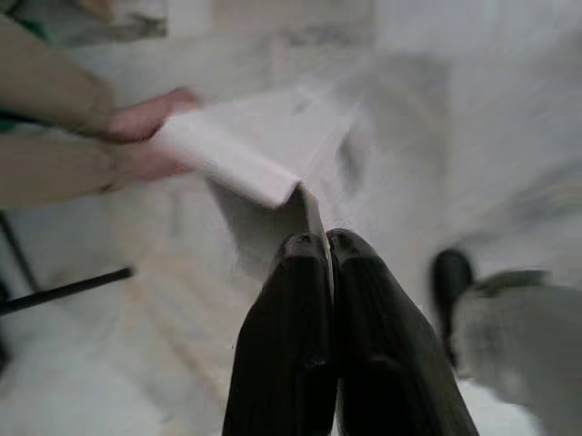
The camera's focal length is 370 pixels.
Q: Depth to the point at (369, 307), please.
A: The camera is 6.4 centimetres from the point at (369, 307).
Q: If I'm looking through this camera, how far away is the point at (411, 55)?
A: Estimated at 64.0 centimetres.
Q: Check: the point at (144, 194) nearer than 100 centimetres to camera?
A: Yep
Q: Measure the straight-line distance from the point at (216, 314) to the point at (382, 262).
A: roughly 74.0 centimetres
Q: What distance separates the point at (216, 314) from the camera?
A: 76.9 centimetres, roughly.
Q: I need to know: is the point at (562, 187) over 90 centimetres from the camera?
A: Nope
